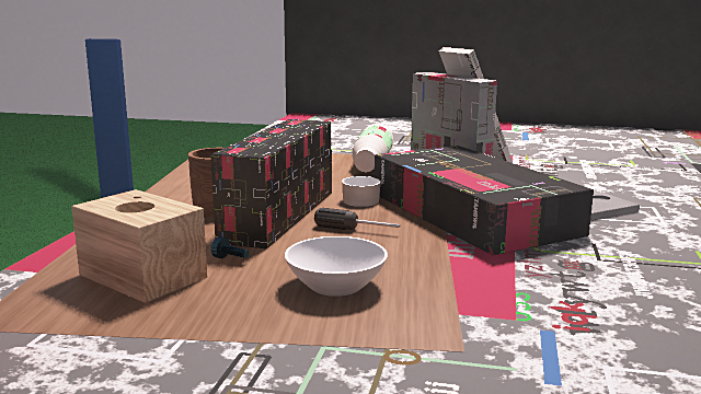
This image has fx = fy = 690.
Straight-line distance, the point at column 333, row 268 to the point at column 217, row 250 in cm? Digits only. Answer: 11.0
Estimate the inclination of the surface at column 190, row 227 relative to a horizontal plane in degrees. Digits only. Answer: 90
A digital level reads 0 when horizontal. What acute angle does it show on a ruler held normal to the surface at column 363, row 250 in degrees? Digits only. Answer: 29
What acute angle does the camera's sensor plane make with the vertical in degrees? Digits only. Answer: 16
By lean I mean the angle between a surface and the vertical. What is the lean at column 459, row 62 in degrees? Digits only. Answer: 30
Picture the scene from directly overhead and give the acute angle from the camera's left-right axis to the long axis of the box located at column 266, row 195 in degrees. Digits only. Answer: 74
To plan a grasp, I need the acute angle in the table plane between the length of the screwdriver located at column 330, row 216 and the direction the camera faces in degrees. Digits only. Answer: 71
